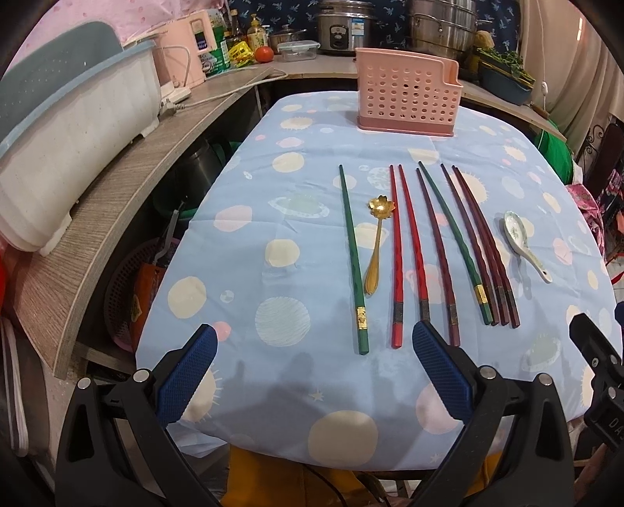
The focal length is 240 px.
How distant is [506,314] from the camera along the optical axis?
0.170m

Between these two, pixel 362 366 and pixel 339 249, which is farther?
pixel 339 249

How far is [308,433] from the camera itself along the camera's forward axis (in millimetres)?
142

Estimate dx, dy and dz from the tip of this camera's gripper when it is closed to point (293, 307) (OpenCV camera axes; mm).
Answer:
(-16, 12, 74)

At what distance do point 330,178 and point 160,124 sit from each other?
0.356 meters

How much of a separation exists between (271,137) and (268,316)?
1.021 ft

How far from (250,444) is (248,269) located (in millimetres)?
162

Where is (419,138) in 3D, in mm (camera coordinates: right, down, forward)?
(183, -196, 349)

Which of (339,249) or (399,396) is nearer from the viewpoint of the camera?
(399,396)

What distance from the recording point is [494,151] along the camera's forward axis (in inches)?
12.87

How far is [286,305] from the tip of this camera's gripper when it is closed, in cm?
7.9

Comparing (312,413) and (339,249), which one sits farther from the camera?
(339,249)

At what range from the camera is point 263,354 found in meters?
0.181

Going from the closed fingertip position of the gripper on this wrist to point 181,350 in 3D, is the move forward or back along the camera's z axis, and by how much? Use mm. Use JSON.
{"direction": "back", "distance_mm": 50}

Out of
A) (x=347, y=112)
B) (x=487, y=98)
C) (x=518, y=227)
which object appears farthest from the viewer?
(x=487, y=98)

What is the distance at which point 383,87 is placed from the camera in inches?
11.94

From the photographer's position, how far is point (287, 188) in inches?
11.51

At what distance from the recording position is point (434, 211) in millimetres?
253

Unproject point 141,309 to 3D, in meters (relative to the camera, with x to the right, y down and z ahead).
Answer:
(-0.304, 0.099, 0.338)

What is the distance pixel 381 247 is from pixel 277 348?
137mm

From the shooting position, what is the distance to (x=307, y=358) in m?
0.178

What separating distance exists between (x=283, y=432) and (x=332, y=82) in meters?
0.751

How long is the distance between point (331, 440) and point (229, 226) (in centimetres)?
23.9

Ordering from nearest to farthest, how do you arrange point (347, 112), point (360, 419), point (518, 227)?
point (360, 419) < point (518, 227) < point (347, 112)

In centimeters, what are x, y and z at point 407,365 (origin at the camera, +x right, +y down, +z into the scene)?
(7.6, 9.0, 16.6)

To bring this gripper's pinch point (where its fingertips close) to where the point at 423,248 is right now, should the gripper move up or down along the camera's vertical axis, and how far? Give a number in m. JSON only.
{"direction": "up", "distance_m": 0.039}

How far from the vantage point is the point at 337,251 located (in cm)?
23.3
